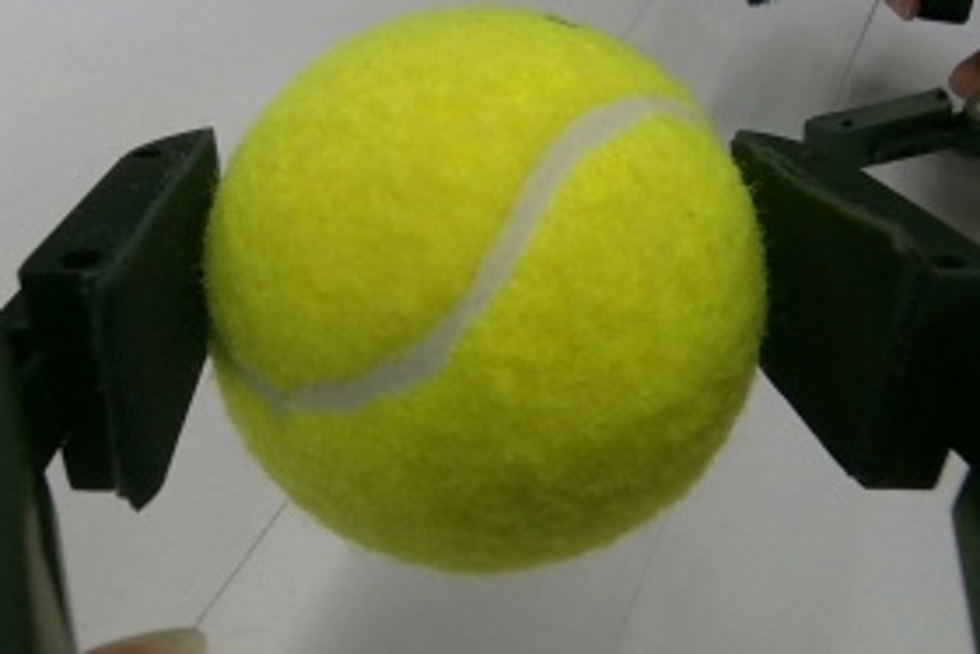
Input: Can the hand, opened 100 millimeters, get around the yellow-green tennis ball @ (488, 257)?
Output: Yes
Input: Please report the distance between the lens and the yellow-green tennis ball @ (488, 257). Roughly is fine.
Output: Approximately 75 millimeters
